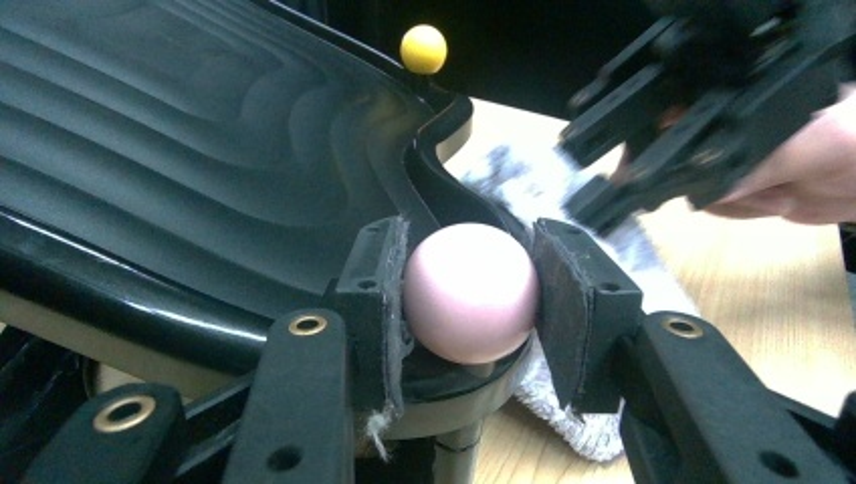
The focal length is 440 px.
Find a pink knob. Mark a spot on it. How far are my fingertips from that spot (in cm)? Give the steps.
Where the fingertips would meet: pixel (465, 271), depth ≈ 11.4 cm
Pink knob: pixel (469, 293), depth ≈ 8.8 cm
Forward = object depth - fingertip depth = 8.8 - 11.4 = -2.6 cm
Right of the fingertips ≈ -0.1 cm
Down from the fingertips ≈ 0.3 cm
Straight-line distance = sqrt(forward^2 + right^2 + down^2) = sqrt((-2.6)^2 + (-0.1)^2 + 0.3^2) = 2.6 cm
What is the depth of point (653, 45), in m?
0.189
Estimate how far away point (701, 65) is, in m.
0.174
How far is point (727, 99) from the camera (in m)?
0.157
